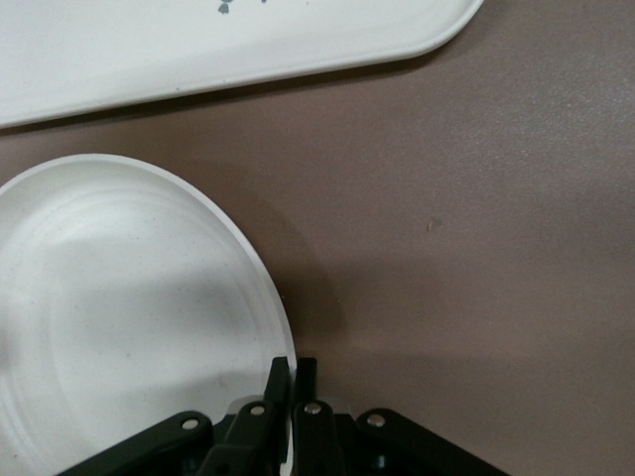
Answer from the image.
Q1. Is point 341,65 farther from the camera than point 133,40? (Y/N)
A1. N

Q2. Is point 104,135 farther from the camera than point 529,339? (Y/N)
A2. Y

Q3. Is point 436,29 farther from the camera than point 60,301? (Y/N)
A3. N

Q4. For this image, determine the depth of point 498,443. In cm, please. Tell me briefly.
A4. 15.7cm from the camera.

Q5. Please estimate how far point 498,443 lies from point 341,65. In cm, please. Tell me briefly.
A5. Somewhere around 16.8cm.

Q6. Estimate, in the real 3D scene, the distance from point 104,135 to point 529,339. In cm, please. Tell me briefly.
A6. roughly 22.0cm

